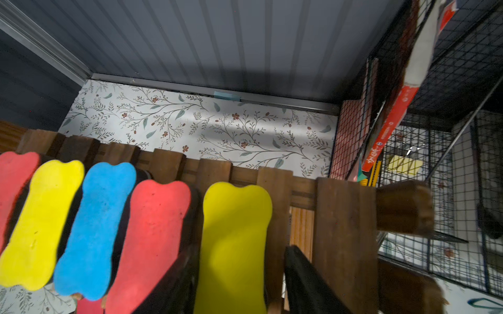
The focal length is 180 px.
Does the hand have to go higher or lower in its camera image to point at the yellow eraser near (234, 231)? up
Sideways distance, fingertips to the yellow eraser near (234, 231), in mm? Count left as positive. 6
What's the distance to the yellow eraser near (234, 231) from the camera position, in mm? 90
